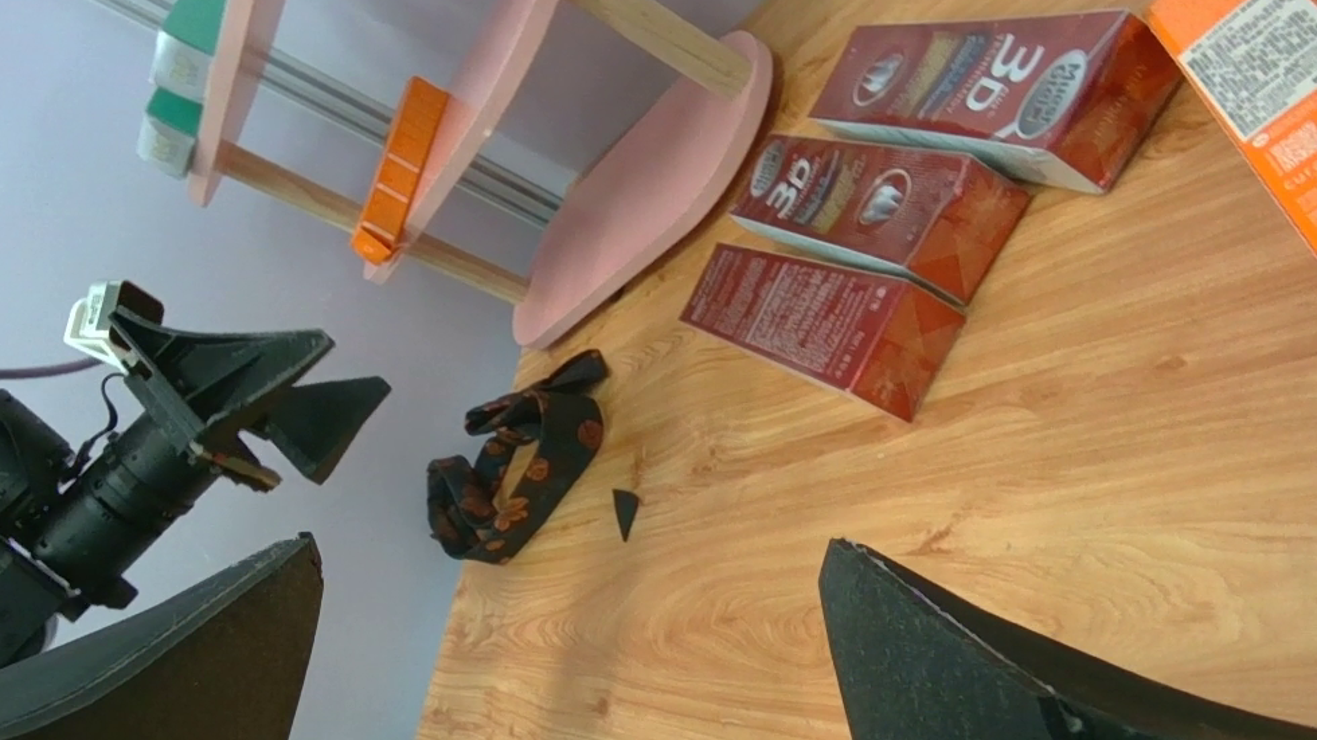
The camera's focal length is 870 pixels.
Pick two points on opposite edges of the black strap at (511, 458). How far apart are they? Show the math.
Actual size: about 23.7 cm
Endpoints: (444, 549), (594, 350)
Size in pixels = sqrt((594 - 444)^2 + (549 - 350)^2) = 249 px
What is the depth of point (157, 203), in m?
0.873
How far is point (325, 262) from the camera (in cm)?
94.3
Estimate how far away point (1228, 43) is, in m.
0.288
